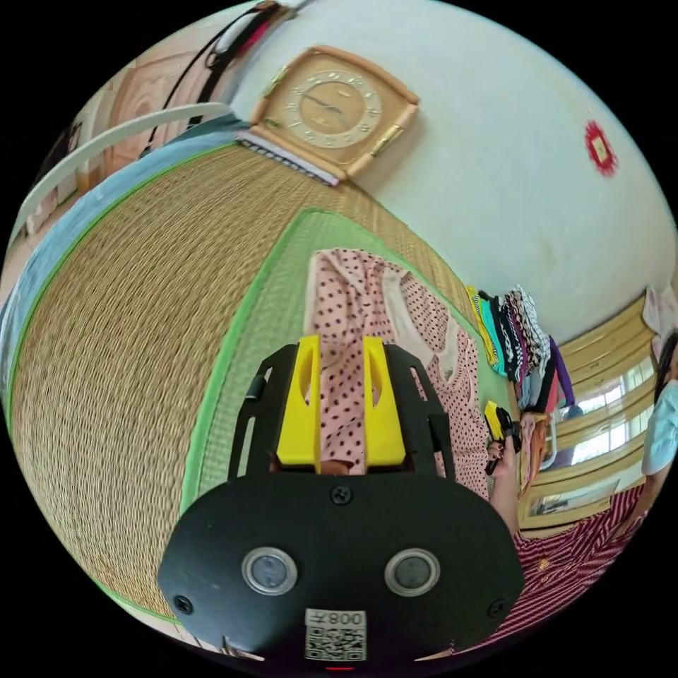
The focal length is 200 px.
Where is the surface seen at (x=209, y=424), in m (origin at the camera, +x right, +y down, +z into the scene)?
(-0.133, 0.078, 0.161)

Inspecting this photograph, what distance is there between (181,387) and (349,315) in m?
0.25

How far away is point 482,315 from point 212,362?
41.73 inches

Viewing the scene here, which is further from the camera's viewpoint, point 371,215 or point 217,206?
point 371,215

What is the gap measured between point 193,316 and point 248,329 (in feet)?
0.22

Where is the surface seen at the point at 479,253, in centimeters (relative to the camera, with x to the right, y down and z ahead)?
(63.7, -43.3, 74.4)

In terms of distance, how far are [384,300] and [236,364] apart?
0.30 m

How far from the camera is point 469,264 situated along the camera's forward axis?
2.629ft

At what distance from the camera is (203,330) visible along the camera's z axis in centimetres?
18.8

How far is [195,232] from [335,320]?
0.26 meters

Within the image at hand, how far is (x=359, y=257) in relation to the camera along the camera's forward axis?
1.218 ft

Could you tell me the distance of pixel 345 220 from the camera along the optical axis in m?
0.44

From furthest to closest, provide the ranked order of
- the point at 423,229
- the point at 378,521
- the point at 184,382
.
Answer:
the point at 423,229 > the point at 184,382 > the point at 378,521

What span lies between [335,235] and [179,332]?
0.35 metres

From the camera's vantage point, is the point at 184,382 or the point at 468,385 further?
the point at 468,385

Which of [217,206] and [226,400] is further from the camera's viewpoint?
[217,206]

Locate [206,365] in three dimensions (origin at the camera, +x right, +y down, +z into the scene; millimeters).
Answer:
(-145, 20, 180)

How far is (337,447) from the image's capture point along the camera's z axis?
0.726ft

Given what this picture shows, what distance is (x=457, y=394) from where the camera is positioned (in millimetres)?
446

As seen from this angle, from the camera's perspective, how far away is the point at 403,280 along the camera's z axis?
0.48m

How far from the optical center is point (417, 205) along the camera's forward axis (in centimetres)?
62.8

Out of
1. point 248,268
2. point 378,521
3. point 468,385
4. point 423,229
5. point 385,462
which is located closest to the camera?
point 378,521

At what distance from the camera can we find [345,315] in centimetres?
29.9
